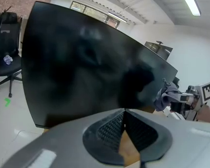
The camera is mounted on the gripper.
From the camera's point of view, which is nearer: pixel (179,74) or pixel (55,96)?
Pixel (55,96)
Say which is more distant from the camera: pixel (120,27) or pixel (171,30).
Pixel (120,27)
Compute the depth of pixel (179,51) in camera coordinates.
4.3 ft
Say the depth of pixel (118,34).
0.5 ft
